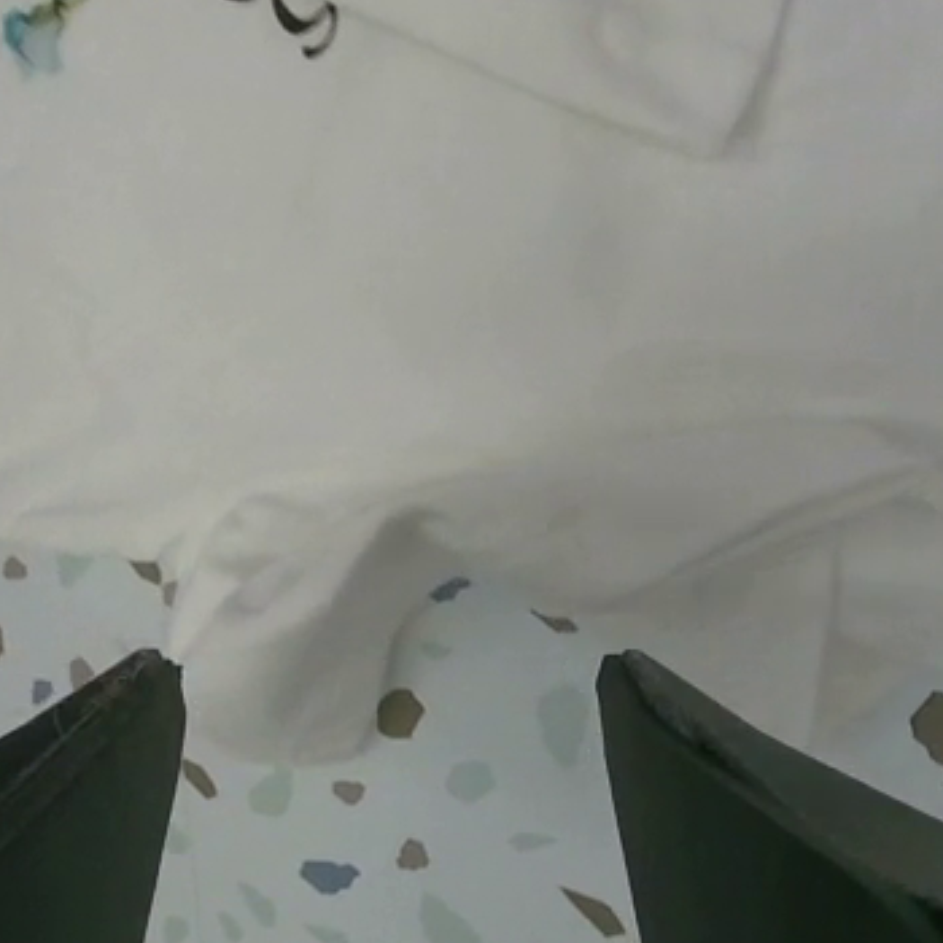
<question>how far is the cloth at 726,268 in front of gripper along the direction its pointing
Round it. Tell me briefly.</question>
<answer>To be level with the cloth at 726,268, the gripper must still advance 9 centimetres.</answer>
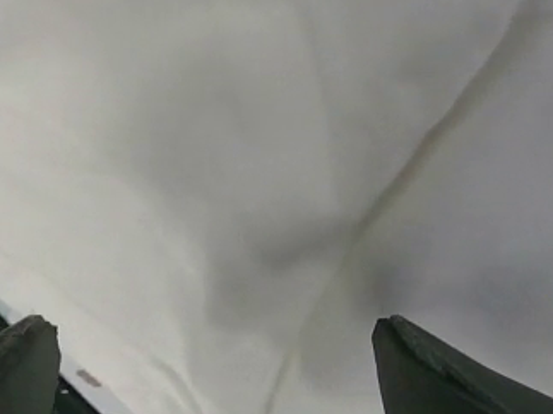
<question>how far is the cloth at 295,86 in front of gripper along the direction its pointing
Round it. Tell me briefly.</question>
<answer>To be level with the cloth at 295,86, the gripper must still advance 4 centimetres.</answer>
